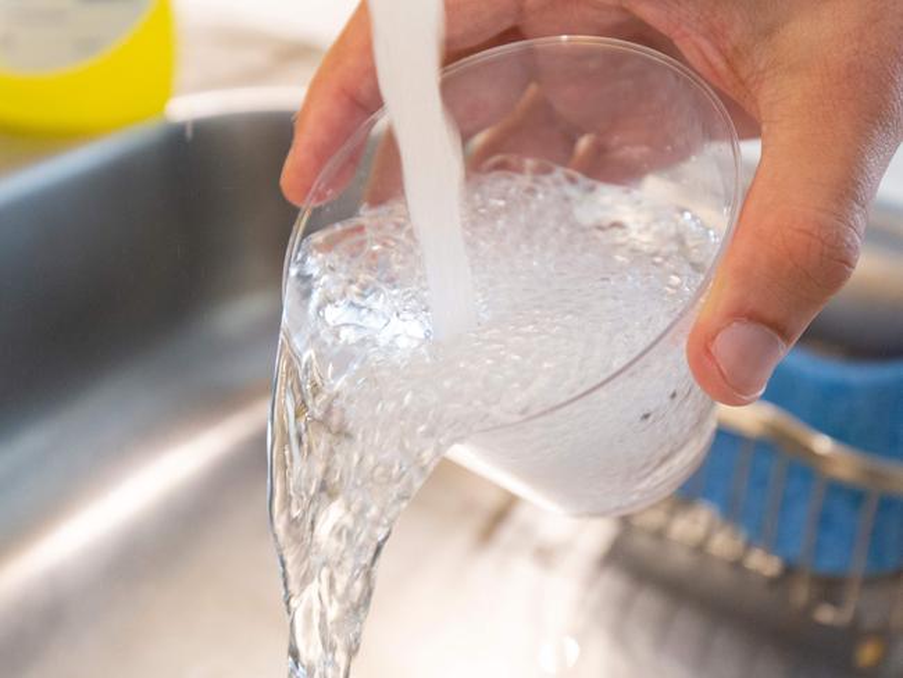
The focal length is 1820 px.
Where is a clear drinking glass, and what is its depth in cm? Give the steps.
Position in the image: (603, 145)
Opposite edges: (545, 40), (620, 511)
Size in pixels = √((620 − 545)² + (511 − 40)²) = 477 px
Actual size ≈ 8.7 cm
Distance from the camera = focal length × actual size ÷ size in pixels = 1820 × 8.7 ÷ 477 = 33.2 cm
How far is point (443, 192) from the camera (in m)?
0.326
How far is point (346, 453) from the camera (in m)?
0.303
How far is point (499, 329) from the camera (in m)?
0.314
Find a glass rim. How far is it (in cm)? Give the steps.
Position in the image: (545, 43)
Opposite edges: (328, 160), (736, 210)
Size in pixels = √((736 − 328)² + (210 − 160)²) = 411 px
Actual size ≈ 7.6 cm
Distance from the camera = focal length × actual size ÷ size in pixels = 1820 × 7.6 ÷ 411 = 33.7 cm
